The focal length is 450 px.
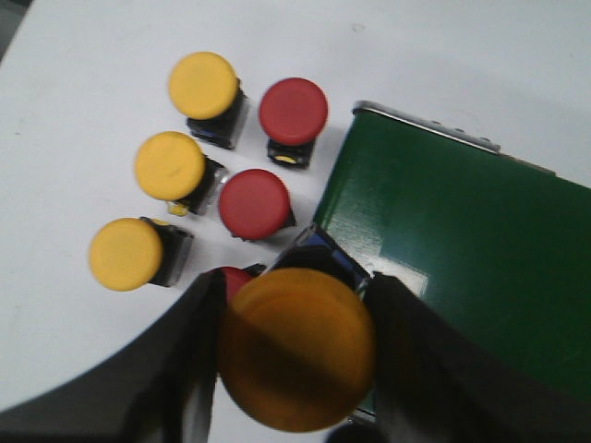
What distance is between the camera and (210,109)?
9.75 inches

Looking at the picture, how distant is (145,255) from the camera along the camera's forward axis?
0.779 ft

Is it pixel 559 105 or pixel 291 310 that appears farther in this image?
pixel 559 105

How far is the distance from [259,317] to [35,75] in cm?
31.1

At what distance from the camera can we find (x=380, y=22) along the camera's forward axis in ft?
1.076

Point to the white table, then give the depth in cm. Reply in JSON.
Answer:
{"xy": [92, 92], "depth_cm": 32.8}

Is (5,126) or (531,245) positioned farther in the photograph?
(5,126)

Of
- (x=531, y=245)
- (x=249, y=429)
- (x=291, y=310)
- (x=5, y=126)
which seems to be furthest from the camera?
(x=5, y=126)

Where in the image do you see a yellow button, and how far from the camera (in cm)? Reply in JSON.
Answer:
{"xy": [295, 346], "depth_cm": 10.5}

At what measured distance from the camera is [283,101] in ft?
0.808

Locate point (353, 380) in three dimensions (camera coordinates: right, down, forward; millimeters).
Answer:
(13, 41, 104)

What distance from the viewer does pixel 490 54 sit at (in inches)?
12.69

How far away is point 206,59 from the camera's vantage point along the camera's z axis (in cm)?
25.0

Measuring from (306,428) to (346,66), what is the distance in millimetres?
267

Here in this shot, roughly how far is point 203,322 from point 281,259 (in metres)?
0.047

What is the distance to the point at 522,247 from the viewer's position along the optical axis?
9.40 inches

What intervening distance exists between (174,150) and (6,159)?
161mm

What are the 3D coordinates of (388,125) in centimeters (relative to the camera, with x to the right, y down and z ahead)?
(5.0, -4.1, 24.7)

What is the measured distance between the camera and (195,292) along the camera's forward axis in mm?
109
